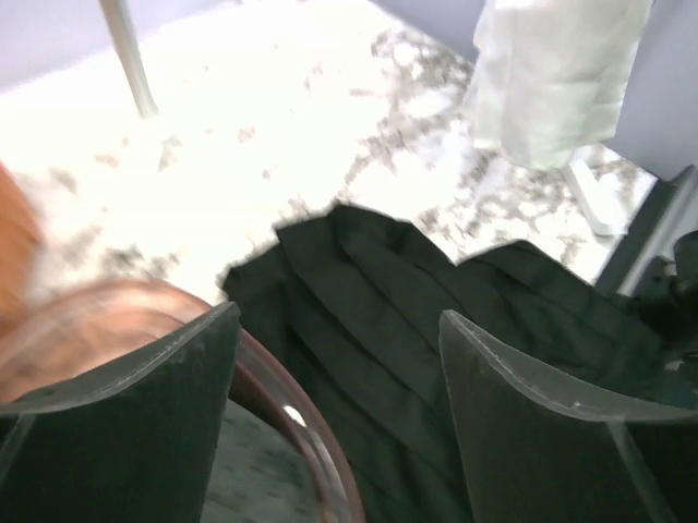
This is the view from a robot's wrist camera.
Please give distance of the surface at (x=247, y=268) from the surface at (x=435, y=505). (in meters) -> ~0.287 meters
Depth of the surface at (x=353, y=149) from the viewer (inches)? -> ~23.0 inches
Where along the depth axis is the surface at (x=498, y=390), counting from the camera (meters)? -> ~0.084 meters
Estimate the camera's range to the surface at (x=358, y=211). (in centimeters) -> ~52.0 centimeters
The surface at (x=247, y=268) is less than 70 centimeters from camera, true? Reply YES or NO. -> YES
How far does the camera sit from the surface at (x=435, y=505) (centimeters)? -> ~34.4 centimeters
